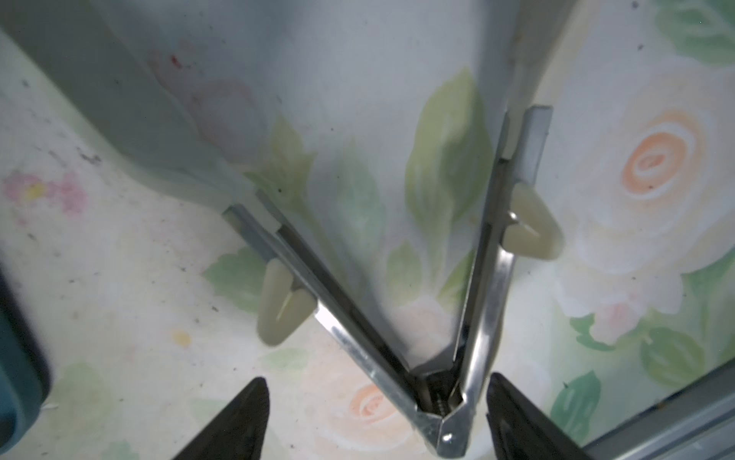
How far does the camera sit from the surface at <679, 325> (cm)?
12.3 cm

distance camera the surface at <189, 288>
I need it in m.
0.107 m

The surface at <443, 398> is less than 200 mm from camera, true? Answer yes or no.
yes

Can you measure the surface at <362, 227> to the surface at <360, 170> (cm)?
2.0 cm

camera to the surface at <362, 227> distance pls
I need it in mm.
101 mm

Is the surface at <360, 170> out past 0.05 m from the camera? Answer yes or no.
yes

